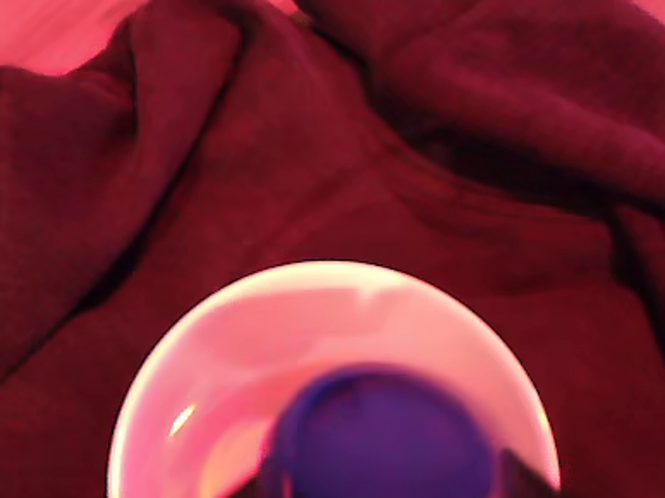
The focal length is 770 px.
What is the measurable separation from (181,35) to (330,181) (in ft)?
0.220

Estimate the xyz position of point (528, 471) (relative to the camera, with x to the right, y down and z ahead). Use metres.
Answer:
(0.030, 0.034, 0.115)

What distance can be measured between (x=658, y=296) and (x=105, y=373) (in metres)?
0.166

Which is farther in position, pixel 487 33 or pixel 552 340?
pixel 487 33

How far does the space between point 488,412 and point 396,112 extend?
132mm

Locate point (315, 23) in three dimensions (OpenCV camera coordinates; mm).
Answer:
(-6, -78, 276)

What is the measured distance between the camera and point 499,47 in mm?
270

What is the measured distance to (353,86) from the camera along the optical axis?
266 millimetres

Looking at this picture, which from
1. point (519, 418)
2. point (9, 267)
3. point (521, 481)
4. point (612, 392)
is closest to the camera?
point (521, 481)

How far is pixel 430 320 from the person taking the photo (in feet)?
0.523

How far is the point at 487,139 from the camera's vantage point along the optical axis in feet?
0.832

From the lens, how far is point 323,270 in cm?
15.7

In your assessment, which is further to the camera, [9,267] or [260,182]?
[260,182]

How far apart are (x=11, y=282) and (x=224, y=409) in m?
0.070

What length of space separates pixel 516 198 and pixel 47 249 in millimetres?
146

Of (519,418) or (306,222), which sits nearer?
(519,418)

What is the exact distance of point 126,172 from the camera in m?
0.223

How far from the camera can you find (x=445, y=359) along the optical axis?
0.533ft

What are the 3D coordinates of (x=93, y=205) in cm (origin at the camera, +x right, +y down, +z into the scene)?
(-6.5, -1.2, 21.4)

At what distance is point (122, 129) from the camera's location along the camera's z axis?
23.1 centimetres

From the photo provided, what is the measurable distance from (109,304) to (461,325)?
112 millimetres

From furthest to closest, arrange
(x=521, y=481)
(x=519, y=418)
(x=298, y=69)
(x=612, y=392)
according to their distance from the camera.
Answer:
(x=298, y=69), (x=612, y=392), (x=519, y=418), (x=521, y=481)

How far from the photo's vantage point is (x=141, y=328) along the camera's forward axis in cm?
22.1
